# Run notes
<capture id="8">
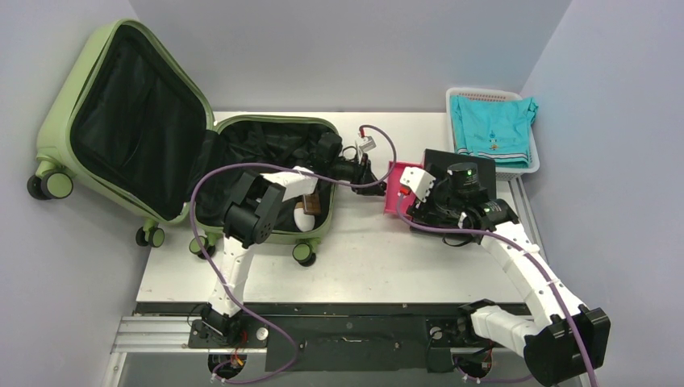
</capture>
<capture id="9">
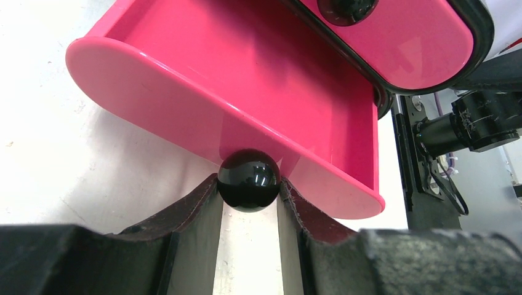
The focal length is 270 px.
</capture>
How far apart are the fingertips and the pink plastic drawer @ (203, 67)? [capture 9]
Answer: 80 mm
